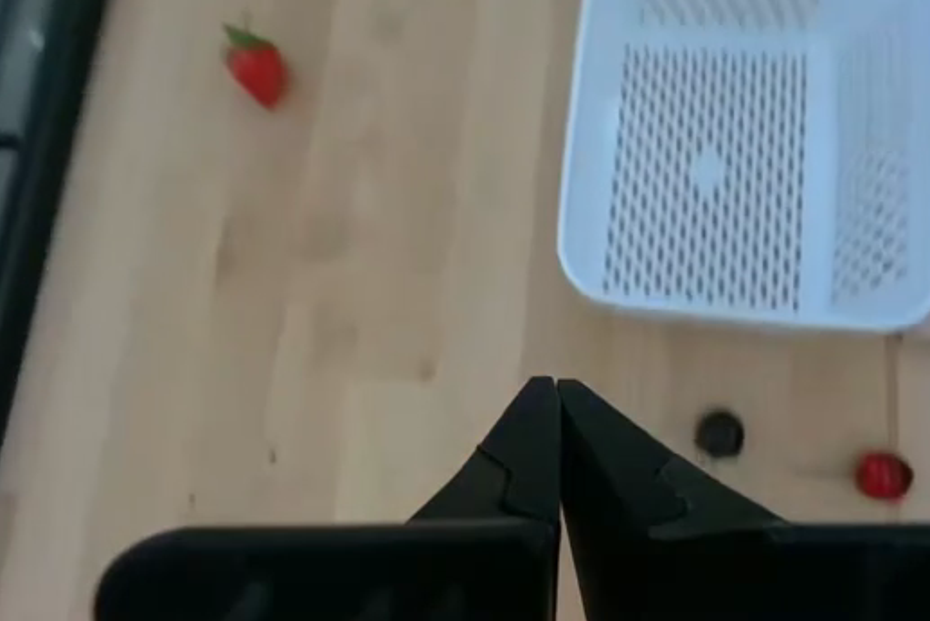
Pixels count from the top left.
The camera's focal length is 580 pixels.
Relative to the gripper, how far over to the left or right is the red strawberry seen at <254, 60> (cm)? Digits only. Use signs: + is right.
-15.5

left or right of the jaws: the dark round berry seen at <722, 427>
right

Is the red cherry seen at <885, 476> still farther away than 7 centimeters along the line the tool tip is pointing? (Y/N)
Y

vertical distance from gripper axis to the dark round berry seen at <722, 427> (tool frame) (cm)? Digits only. Use signs: + is up.
-9.6

What vertical offset, in the gripper frame, lies between the red cherry seen at <885, 476> and the gripper's approach axis (cm)? Digits only. Count up as positive.
-11.0

do i go right to grab the red cherry seen at <885, 476>? (Y/N)
Y

